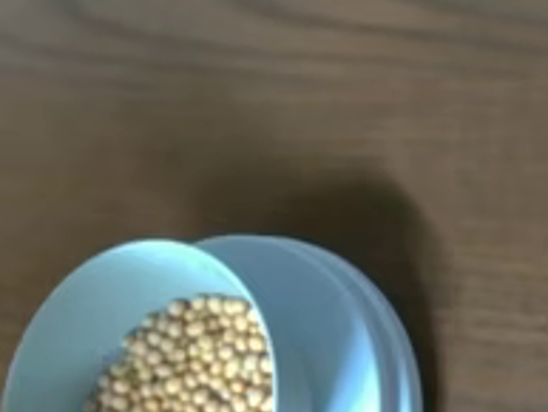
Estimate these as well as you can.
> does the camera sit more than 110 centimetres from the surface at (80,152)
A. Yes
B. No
B
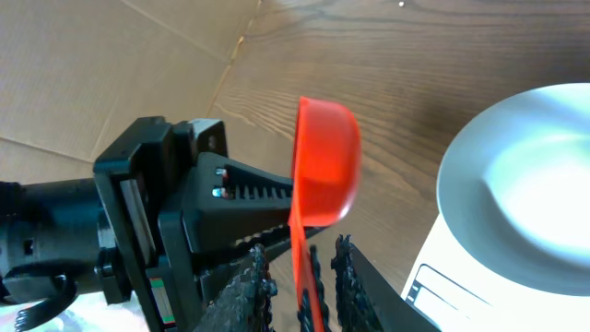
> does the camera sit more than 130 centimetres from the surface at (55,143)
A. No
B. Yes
A
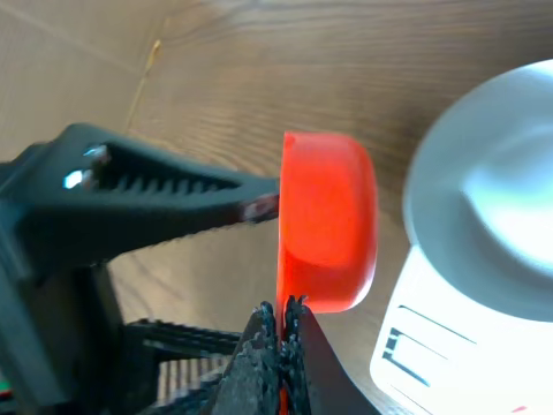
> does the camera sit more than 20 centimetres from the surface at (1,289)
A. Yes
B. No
B
